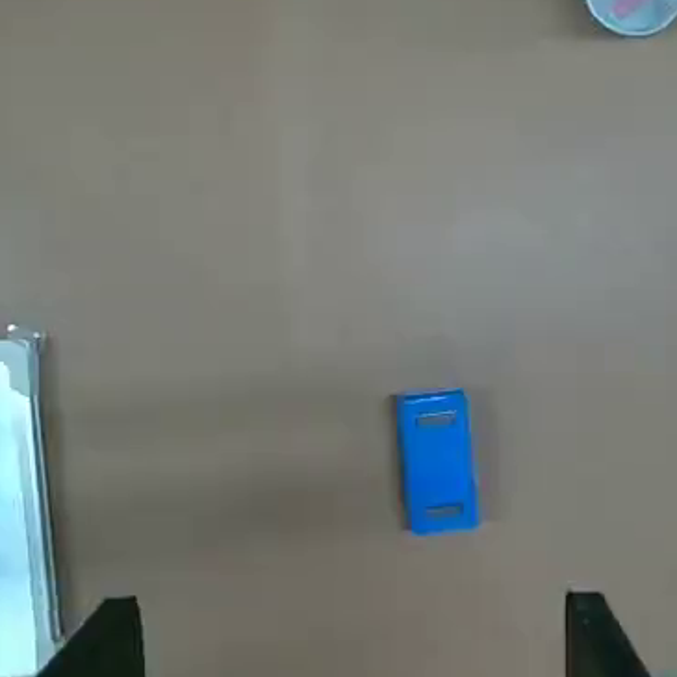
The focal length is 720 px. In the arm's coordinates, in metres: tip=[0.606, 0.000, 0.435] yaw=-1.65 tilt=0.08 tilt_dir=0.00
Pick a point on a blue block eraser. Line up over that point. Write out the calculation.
Blue block eraser: at (431, 418)
Spot straight below the gripper: (394, 393)
Offset right in the picture ≈ 0.027 m
Offset up in the picture ≈ -0.016 m
Picture right, in the arm's axes = (cos(yaw), sin(yaw)) = (cos(-1.65), sin(-1.65)) = (-0.079, -0.997)
Picture up, in the arm's axes = (-sin(yaw), cos(yaw)) = (0.997, -0.079)
Move = offset right × picture right + offset up × picture up = 0.027 × (-0.079, -0.997) + (-0.016) × (0.997, -0.079) = (-0.018, -0.026) m
Target = tip + move = (0.606, 0.000) + (-0.018, -0.026) = (0.588, -0.026) m
Distance to move = √((-0.018)² + (-0.026)²) = 0.032 m
Lined up already (within 0.02 m)? 0.032 ≥ 0.02, so no
